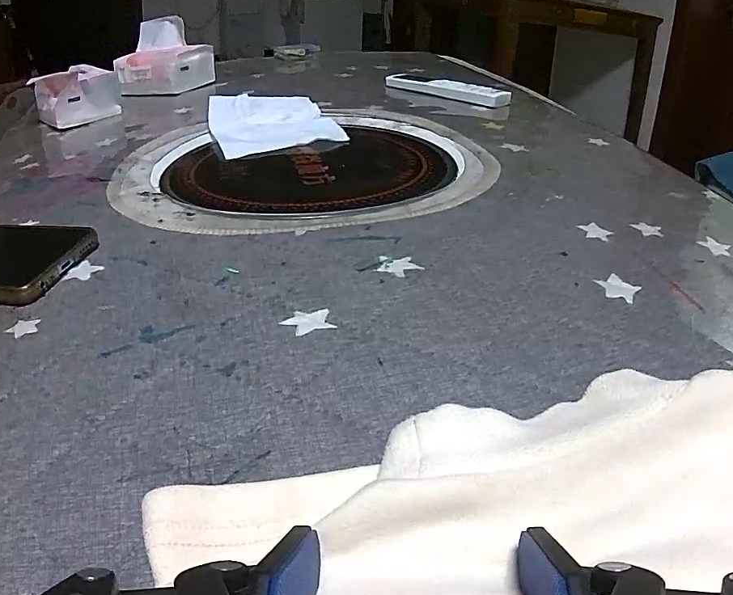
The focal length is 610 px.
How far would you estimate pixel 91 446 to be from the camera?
8.01 inches

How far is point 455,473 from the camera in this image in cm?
16.8

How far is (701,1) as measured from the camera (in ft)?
6.47

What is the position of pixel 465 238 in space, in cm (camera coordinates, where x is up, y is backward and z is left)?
(3.5, -35.1, -5.8)

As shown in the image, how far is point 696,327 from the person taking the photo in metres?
0.28

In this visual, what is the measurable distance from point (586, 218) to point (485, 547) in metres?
0.30

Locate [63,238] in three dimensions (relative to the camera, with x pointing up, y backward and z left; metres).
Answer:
(0.043, -0.339, 0.188)

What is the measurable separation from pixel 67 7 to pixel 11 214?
4577mm

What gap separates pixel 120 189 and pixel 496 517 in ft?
1.28

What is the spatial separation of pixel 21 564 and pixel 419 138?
0.48m

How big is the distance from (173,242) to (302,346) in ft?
0.46

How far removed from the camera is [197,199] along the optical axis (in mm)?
417

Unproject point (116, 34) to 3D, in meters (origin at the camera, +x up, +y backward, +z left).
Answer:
(2.108, -4.089, 1.949)

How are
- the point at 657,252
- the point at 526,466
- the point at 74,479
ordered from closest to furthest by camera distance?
the point at 526,466 → the point at 74,479 → the point at 657,252

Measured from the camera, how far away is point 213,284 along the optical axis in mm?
303

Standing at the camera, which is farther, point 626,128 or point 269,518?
point 626,128

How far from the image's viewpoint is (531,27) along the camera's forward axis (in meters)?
2.95

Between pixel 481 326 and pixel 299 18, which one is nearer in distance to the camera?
pixel 481 326

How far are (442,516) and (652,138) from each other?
263.0 cm

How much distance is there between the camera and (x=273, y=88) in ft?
2.41

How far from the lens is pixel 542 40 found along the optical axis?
9.661 ft

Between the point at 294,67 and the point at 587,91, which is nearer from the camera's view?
the point at 294,67

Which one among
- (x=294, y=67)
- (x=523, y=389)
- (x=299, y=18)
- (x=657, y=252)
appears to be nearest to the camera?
(x=523, y=389)
